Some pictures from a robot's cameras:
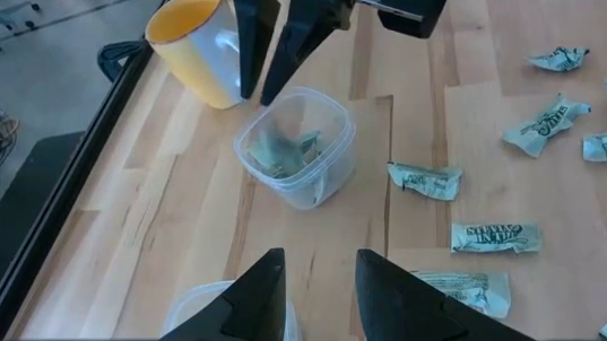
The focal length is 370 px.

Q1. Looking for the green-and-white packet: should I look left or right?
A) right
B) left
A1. A) right

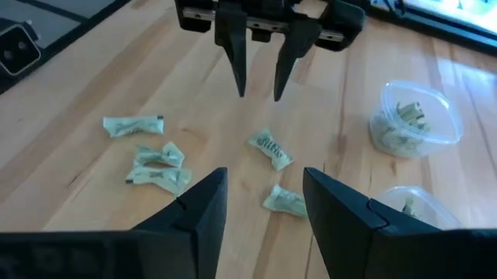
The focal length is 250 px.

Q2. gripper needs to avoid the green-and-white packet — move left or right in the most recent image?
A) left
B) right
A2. B) right

